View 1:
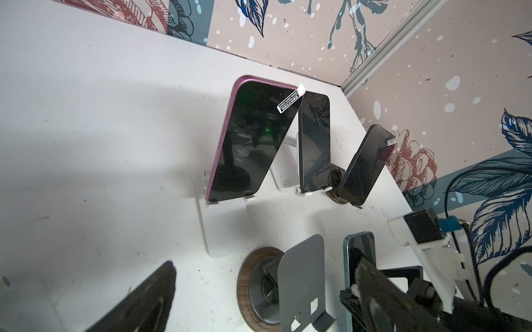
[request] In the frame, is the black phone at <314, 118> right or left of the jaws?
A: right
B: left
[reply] A
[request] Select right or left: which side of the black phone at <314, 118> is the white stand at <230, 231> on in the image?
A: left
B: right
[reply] A
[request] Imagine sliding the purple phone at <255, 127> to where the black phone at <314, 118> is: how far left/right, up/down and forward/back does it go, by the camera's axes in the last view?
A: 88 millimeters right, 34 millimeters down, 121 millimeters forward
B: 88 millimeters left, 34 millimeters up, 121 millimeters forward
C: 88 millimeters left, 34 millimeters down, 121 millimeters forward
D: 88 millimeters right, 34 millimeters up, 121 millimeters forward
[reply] D
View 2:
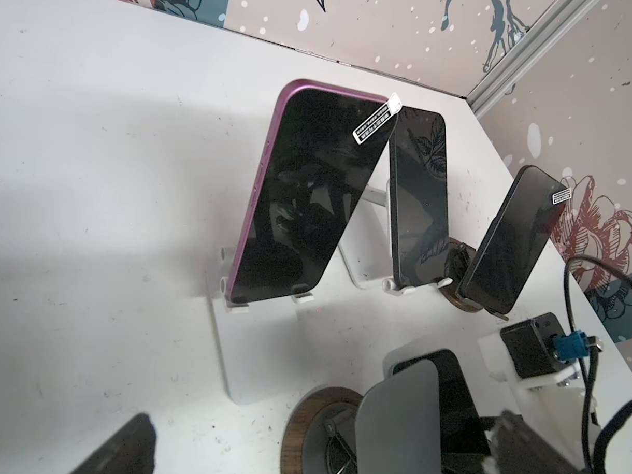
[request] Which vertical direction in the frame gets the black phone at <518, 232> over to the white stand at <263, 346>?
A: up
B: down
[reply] B
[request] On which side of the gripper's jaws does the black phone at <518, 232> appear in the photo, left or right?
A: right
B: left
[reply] A
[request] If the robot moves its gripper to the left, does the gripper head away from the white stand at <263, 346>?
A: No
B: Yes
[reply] A
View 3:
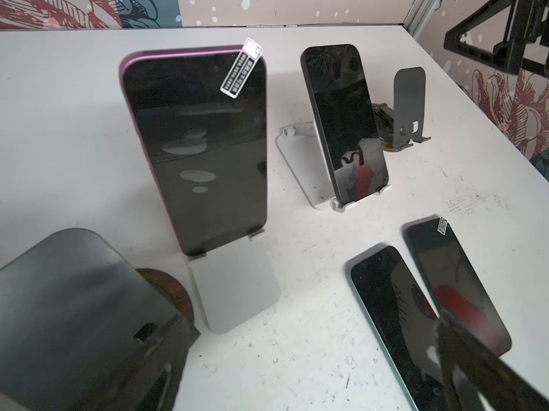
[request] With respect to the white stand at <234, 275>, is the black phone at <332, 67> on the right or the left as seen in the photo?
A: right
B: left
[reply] A
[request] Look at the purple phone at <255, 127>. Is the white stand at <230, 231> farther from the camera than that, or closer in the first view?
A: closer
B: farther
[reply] B
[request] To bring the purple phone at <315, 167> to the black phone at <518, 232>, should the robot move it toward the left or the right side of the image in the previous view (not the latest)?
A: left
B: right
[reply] B
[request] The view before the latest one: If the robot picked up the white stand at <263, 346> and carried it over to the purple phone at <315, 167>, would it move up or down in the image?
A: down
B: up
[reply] B
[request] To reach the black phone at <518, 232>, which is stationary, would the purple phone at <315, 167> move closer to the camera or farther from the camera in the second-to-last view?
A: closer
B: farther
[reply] B
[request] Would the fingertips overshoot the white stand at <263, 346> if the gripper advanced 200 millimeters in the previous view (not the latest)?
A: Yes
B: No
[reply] A
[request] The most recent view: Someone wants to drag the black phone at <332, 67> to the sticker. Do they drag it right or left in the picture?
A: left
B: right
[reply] A
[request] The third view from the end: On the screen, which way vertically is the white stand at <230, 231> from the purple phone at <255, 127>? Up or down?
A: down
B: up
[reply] A
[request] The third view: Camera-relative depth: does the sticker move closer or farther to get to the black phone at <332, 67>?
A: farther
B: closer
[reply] A
